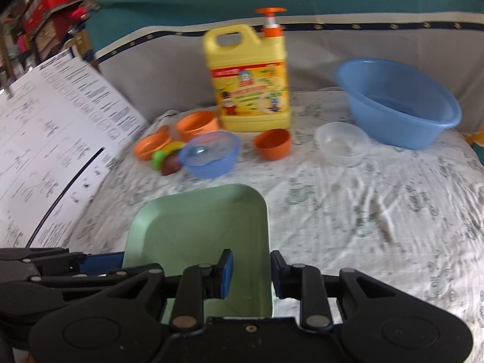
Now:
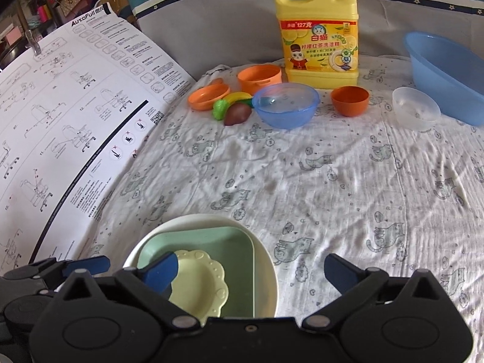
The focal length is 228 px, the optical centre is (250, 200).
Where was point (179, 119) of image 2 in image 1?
[127, 168]
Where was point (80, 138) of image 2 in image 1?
[45, 184]
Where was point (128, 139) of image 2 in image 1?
[85, 185]
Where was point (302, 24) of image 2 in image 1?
[229, 72]
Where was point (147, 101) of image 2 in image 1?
[103, 148]
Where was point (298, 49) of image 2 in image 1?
[228, 96]
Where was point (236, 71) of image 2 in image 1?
[180, 118]
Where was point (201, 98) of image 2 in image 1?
[145, 148]
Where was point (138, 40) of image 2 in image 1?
[98, 86]
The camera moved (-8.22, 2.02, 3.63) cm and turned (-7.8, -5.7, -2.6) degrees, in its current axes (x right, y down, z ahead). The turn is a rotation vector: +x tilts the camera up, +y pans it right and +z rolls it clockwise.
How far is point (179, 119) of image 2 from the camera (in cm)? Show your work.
In image 1: (127, 168)
Lens distortion: too large to triangulate
Depth: about 44.3 cm
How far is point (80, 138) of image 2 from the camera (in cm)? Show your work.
In image 1: (45, 184)
Lens distortion: too large to triangulate
Depth: about 37.1 cm
